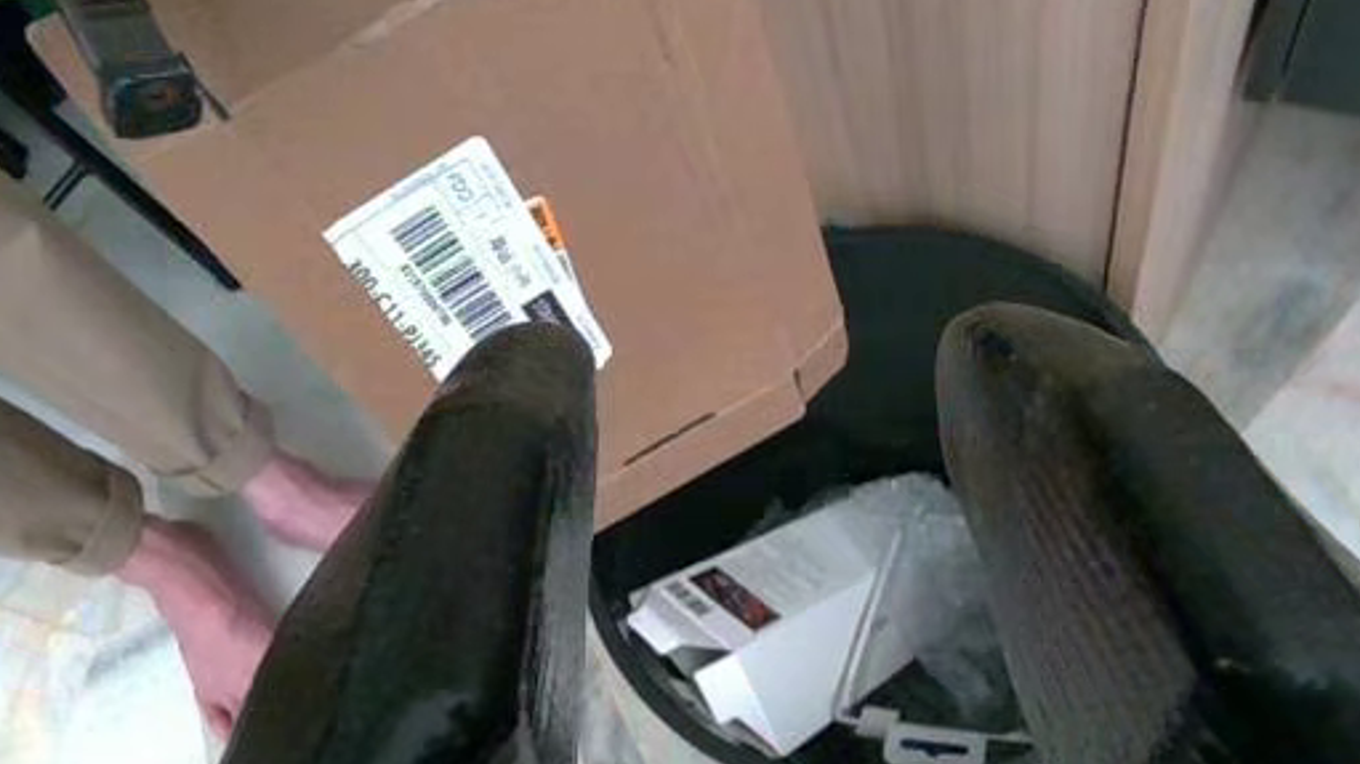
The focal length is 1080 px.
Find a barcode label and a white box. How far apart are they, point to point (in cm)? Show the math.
Barcode label: pixel (464, 259), depth ≈ 29.0 cm
White box: pixel (759, 618), depth ≈ 58.3 cm
Gap across the image ≈ 19.2 cm
Depth gap = 58.3 - 29.0 = 29.3 cm
Straight-line distance = sqrt(gap across the image^2 + depth gap^2) = sqrt(19.2^2 + 29.3^2) = 35.0 cm
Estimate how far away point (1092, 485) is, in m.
0.07
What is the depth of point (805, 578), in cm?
60.1
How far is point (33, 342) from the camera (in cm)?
68.3
